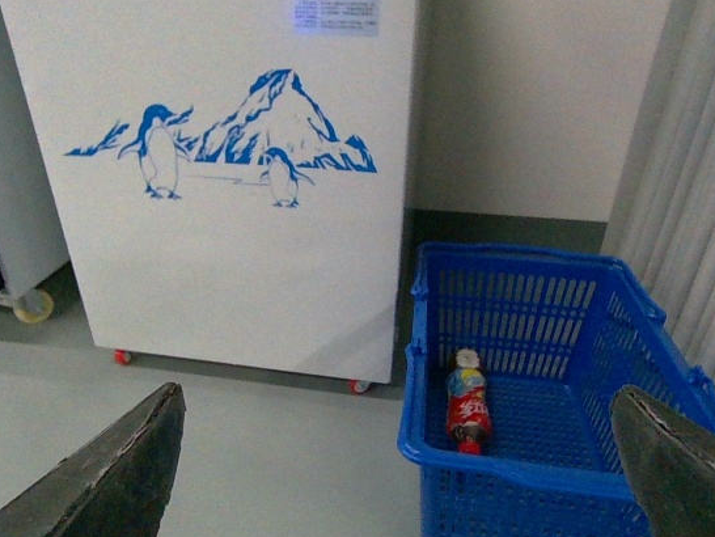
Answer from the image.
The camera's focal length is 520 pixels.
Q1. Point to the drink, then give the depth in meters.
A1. (468, 402), 0.791 m

